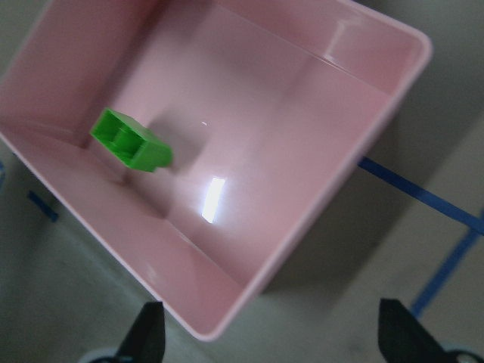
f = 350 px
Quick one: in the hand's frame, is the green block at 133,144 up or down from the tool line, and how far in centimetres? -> up by 7.3 centimeters
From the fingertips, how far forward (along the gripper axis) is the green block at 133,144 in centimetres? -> ~19.8 centimeters
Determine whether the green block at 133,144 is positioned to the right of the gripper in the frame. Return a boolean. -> false
